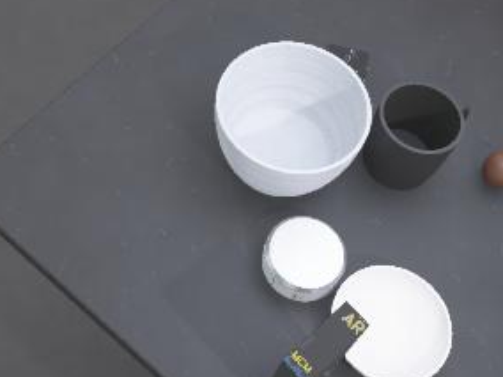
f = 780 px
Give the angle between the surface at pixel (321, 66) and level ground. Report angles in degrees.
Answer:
85
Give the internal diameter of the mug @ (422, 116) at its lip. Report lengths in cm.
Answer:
8
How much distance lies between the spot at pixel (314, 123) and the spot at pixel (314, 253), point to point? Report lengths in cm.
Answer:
18
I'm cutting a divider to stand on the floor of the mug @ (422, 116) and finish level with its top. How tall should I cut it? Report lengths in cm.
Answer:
9
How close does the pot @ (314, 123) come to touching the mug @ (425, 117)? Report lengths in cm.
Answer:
1
